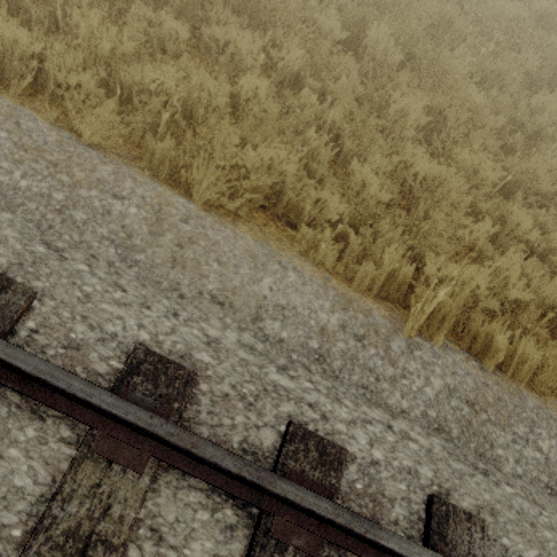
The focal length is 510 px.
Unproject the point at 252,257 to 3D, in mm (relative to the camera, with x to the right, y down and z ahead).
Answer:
(-209, -132, 3875)

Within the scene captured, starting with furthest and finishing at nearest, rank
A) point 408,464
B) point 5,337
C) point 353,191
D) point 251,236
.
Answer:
point 353,191 → point 251,236 → point 408,464 → point 5,337

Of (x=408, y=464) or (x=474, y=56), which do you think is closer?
(x=408, y=464)

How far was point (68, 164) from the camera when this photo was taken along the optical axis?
3.61 m

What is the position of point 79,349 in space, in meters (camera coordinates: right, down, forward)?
(-1.08, 0.39, 2.65)

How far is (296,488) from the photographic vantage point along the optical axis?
248 centimetres

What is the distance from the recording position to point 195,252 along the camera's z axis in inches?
143

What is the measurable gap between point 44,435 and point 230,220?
2569mm

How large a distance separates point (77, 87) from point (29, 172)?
136cm

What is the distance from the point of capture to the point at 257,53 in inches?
249

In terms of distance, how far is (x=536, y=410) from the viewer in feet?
14.1

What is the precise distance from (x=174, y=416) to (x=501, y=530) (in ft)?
7.24

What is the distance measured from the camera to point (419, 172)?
19.5 feet

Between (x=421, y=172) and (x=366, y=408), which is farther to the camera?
(x=421, y=172)

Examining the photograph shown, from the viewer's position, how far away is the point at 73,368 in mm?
2575

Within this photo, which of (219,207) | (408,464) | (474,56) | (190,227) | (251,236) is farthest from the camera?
(474,56)

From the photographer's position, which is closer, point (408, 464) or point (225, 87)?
point (408, 464)

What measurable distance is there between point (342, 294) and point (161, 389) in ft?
6.26

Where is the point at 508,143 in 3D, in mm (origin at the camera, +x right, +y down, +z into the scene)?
(3166, -1810, 7967)

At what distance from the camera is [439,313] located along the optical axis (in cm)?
438

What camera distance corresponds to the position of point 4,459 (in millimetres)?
2163

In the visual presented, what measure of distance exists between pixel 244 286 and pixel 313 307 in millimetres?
548

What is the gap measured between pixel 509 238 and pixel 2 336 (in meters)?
5.68
